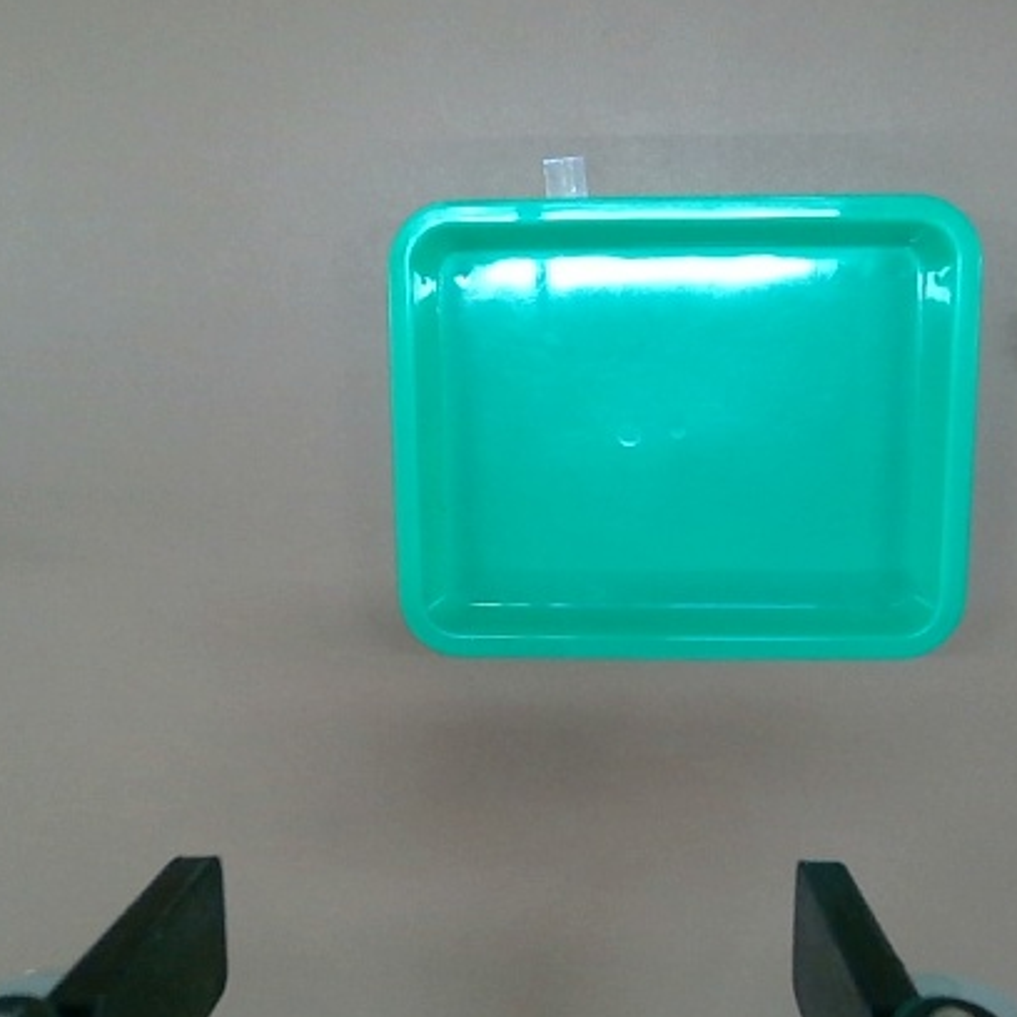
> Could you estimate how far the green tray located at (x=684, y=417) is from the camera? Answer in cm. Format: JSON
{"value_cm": 57.6}
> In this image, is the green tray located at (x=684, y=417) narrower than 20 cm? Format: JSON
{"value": false}
